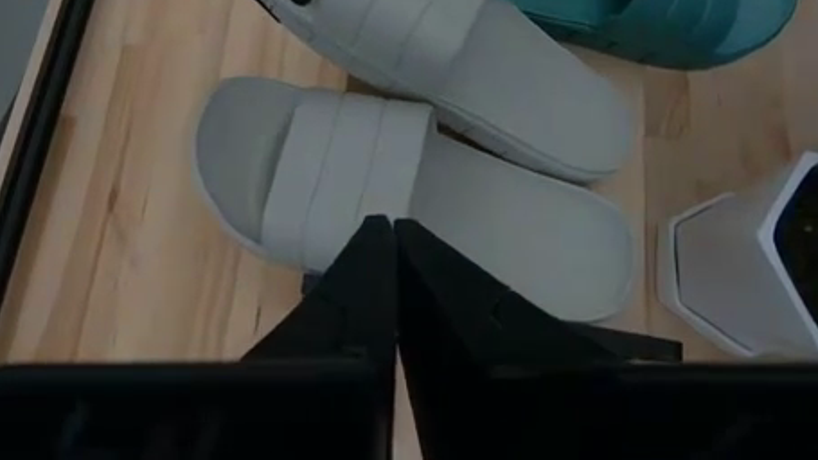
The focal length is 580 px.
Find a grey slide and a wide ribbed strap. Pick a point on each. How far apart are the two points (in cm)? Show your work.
Grey slide: at (317, 159), depth ≈ 30.1 cm
Wide ribbed strap: at (356, 133), depth ≈ 30.3 cm
Difference across the image ≈ 2.4 cm
Depth difference = 30.3 − 30.1 = 0.2 cm
Total distance = √(difference across the image² + depth difference²) = √(2.4² + 0.2²) = 2.4 cm
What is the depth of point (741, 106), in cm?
55.1
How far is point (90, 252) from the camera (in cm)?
47.7
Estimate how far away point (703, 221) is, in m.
0.45
